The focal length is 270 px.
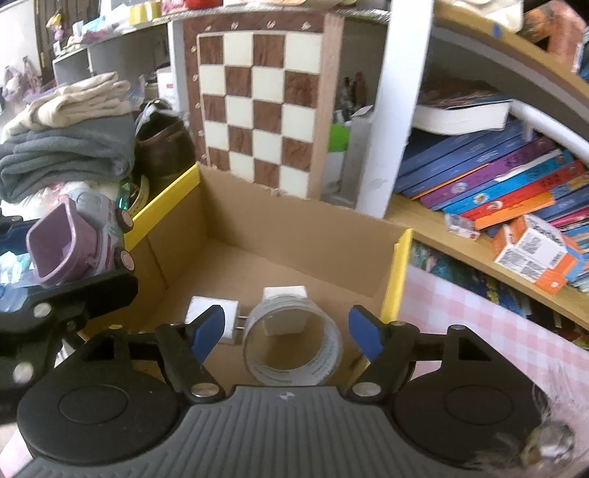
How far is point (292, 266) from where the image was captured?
0.340 metres

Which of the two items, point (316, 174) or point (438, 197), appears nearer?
point (316, 174)

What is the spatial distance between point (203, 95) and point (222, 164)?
3.24 inches

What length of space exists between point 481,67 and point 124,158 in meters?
0.608

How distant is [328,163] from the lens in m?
0.408

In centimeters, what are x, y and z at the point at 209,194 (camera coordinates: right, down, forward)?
(-8.8, -5.9, 31.2)

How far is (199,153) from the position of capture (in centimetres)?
29.9

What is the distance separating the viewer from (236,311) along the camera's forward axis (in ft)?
0.885

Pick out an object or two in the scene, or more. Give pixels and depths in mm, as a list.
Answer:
- cardboard box (294,235): 301 mm
- tape roll (294,345): 275 mm

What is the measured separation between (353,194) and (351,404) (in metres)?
0.409

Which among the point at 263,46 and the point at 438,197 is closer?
the point at 263,46

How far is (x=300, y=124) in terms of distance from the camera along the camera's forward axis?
218 mm

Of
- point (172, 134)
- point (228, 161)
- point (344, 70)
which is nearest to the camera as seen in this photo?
point (228, 161)

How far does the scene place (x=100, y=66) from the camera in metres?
0.543

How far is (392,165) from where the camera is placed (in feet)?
0.960

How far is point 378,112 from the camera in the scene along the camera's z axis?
261mm

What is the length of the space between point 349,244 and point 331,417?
0.239m

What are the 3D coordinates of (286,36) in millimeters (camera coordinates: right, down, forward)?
(2, -161, 168)
